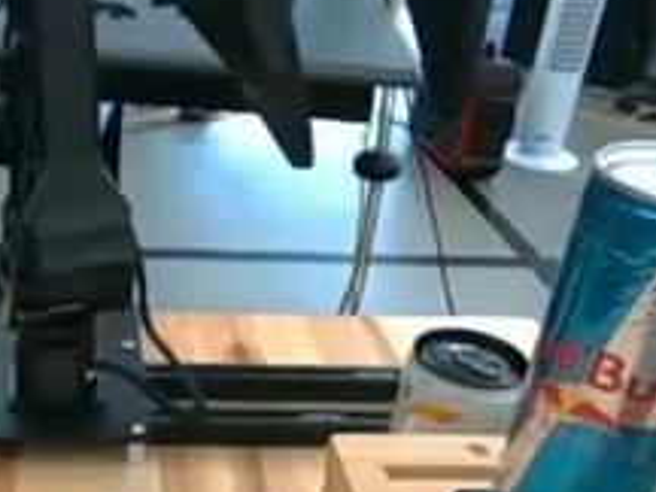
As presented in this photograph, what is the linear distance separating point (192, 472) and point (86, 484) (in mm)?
71

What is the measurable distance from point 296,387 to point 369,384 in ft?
0.175

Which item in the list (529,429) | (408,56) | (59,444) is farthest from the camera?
(408,56)

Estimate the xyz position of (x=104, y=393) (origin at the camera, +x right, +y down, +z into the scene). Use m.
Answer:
(-0.149, 0.099, 0.650)

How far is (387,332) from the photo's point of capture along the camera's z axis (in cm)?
83.5

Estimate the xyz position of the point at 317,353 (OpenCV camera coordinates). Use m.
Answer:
(-0.010, 0.084, 0.787)

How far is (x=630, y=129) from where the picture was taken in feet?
14.062

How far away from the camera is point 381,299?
272.2 centimetres

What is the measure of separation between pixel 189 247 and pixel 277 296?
0.341m

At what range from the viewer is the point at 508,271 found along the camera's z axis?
3.013 metres

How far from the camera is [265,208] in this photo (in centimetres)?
320.5

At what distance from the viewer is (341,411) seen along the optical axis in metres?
0.710

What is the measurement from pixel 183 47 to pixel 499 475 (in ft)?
2.464

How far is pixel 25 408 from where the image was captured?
62.4cm

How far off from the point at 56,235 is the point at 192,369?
18.9 cm

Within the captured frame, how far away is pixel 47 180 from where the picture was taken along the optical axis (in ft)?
1.837

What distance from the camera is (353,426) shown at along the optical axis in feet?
2.260

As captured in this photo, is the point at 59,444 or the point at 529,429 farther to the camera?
the point at 59,444

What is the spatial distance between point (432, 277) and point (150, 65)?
6.501ft

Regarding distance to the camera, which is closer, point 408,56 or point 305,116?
point 305,116

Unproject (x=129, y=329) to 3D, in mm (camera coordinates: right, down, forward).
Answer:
(-150, 62, 738)

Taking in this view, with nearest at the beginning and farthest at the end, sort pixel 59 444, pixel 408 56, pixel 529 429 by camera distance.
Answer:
pixel 529 429, pixel 59 444, pixel 408 56
